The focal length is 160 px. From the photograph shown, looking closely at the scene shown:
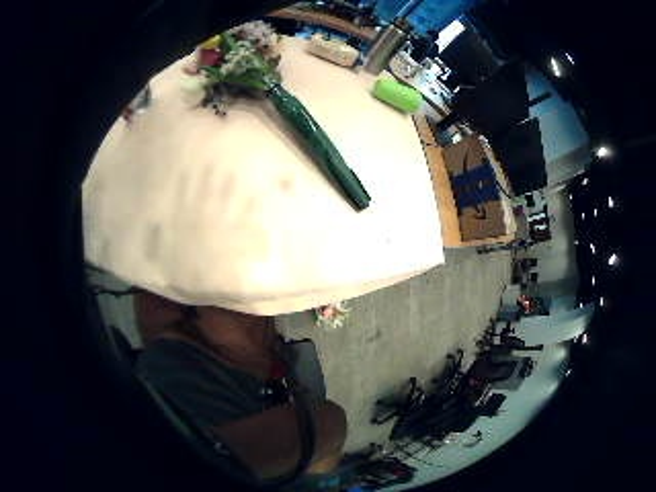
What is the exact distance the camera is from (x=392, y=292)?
45.33 inches

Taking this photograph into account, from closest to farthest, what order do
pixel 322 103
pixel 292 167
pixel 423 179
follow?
pixel 292 167 < pixel 322 103 < pixel 423 179

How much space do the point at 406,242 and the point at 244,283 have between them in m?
0.291

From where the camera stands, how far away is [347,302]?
1.004 meters

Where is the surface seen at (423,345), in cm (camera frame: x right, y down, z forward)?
(95.0, 125.7, 122.0)

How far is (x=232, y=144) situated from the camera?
0.196 meters

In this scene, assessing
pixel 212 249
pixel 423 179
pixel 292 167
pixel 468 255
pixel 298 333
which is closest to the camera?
pixel 212 249

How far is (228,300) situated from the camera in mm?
169

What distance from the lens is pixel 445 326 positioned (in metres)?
1.364

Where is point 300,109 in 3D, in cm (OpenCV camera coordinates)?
(-4.5, -16.9, 19.9)

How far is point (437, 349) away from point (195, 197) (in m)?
2.357

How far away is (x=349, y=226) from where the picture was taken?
0.825 ft

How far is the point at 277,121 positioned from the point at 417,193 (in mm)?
330

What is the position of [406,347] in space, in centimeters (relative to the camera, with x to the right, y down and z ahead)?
(70.9, 116.1, 114.8)

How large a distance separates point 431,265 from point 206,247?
427 millimetres

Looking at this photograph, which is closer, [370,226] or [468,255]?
[370,226]

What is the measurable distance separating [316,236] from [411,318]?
58.06 inches

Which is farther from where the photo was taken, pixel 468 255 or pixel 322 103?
pixel 468 255

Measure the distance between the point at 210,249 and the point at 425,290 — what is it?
5.373 feet

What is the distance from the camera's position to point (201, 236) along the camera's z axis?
16.3 centimetres

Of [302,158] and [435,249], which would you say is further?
[435,249]

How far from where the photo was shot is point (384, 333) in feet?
3.563

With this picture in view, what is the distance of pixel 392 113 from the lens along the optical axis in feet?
1.240
